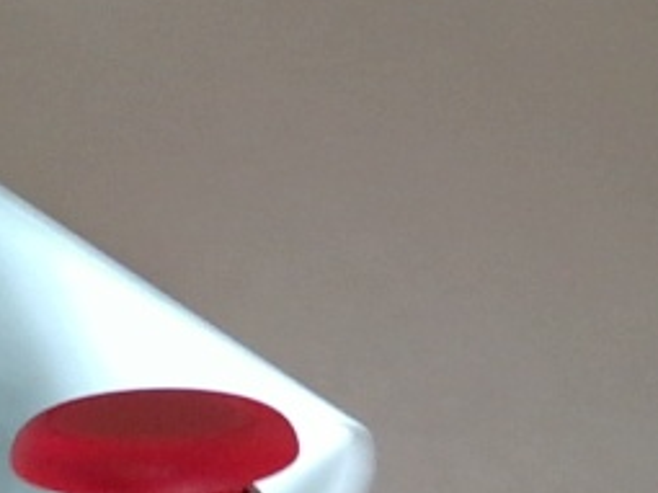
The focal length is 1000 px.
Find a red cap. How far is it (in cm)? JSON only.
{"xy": [153, 463], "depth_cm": 13.0}
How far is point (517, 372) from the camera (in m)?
0.45
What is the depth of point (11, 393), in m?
0.31
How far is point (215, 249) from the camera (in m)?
0.44
